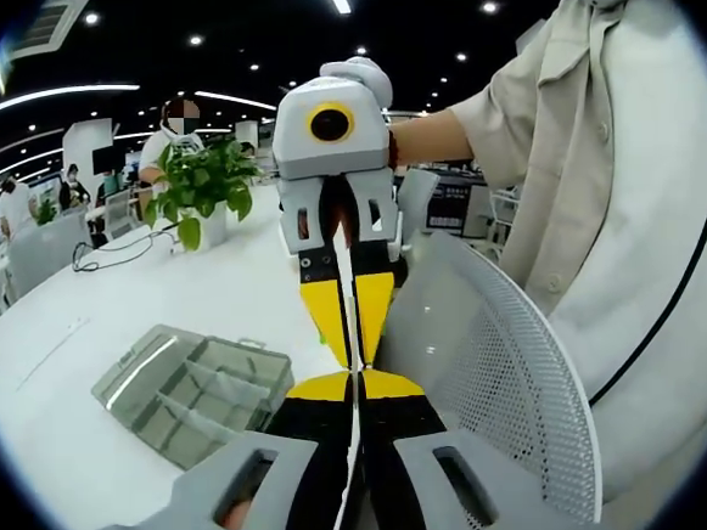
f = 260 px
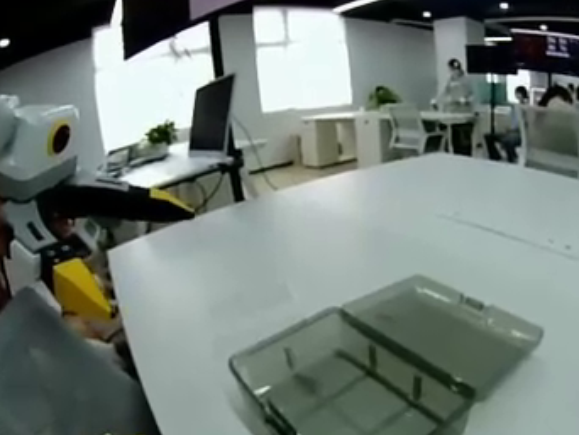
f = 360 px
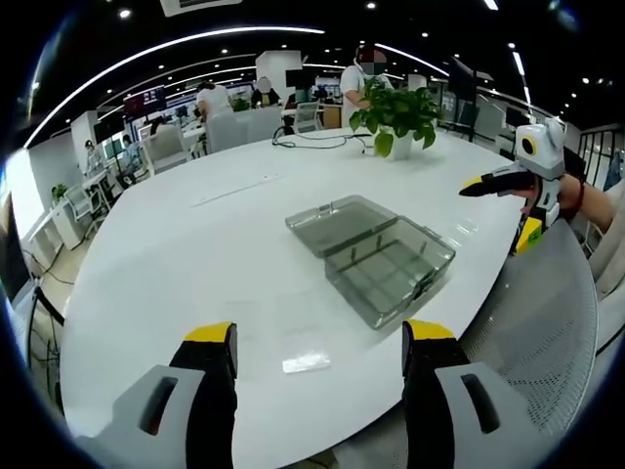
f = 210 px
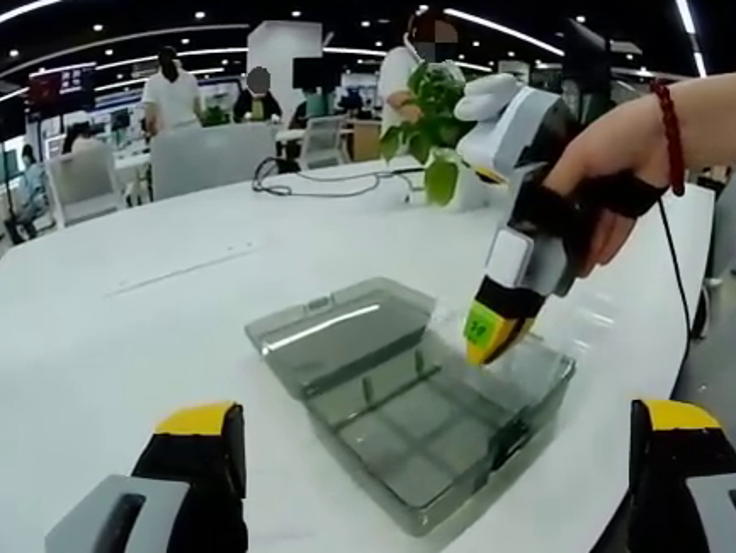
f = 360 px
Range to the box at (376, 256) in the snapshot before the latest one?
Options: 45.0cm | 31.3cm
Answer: 31.3cm
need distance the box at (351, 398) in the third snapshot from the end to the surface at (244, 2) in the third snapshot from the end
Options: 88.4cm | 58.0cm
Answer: 88.4cm
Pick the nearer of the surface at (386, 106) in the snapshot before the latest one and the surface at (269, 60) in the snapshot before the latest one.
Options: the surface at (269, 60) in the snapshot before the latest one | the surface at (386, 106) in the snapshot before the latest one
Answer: the surface at (386, 106) in the snapshot before the latest one
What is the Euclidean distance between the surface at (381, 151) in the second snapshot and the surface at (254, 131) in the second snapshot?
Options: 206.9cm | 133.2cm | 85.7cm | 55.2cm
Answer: 206.9cm
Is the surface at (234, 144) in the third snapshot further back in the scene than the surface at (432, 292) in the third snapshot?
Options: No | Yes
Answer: Yes
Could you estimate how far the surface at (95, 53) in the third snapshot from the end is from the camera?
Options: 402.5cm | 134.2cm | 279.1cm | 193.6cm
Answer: 402.5cm
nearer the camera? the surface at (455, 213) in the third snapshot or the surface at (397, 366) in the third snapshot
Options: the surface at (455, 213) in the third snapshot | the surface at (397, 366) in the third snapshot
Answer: the surface at (397, 366) in the third snapshot
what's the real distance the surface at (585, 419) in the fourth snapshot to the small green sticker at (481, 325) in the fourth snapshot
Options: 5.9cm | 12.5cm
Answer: 12.5cm
